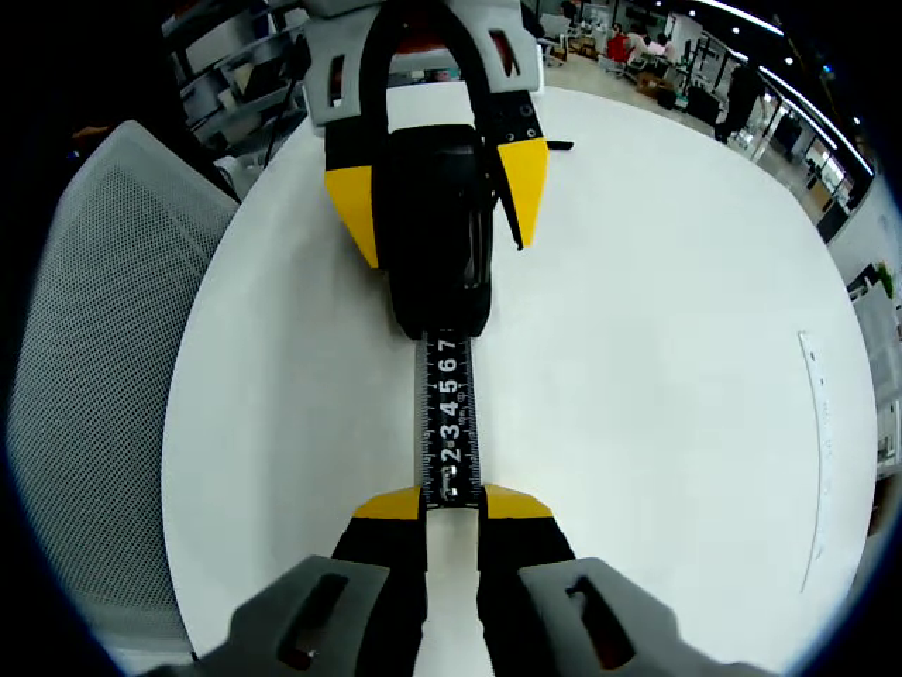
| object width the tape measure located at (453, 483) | 0.02 meters |
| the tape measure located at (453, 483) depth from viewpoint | 0.11 meters |
